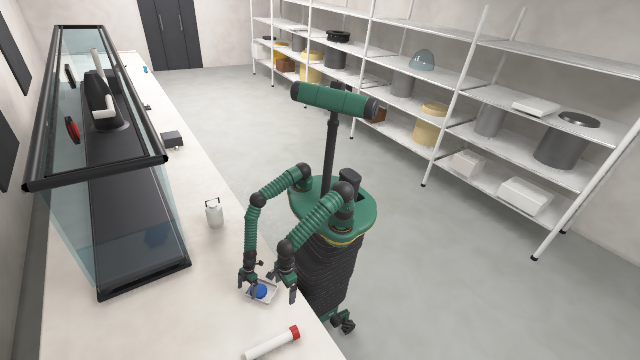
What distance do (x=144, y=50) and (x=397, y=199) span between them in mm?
7508

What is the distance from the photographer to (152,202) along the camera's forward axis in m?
2.166

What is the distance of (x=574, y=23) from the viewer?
3.224m

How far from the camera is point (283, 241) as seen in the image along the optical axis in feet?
3.470

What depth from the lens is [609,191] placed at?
3.367 meters

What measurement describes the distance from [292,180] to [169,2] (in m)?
7.951

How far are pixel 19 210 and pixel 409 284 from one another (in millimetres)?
4075

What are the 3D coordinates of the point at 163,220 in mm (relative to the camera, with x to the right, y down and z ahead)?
(-1108, 287, 2025)

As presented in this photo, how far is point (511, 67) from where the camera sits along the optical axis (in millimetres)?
3842

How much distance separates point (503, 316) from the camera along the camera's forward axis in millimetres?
2673

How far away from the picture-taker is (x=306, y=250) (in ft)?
5.987

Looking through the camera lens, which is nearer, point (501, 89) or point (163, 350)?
point (163, 350)

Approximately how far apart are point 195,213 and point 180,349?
3.374 feet

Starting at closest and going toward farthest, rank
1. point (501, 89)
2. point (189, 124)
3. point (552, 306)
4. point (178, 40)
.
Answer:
point (552, 306) → point (501, 89) → point (189, 124) → point (178, 40)

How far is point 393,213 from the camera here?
374.8 cm

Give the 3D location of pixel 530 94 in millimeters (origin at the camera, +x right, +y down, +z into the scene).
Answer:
(2759, -1121, 3749)

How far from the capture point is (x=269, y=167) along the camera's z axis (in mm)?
4385

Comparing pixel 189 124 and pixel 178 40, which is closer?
pixel 189 124

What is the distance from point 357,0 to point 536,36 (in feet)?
11.211

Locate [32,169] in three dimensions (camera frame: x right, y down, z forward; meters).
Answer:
(-1.243, -0.045, 1.237)

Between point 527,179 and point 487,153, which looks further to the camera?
point 487,153

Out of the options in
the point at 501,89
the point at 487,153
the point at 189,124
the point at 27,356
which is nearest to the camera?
the point at 27,356

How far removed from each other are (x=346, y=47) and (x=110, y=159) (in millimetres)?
4137
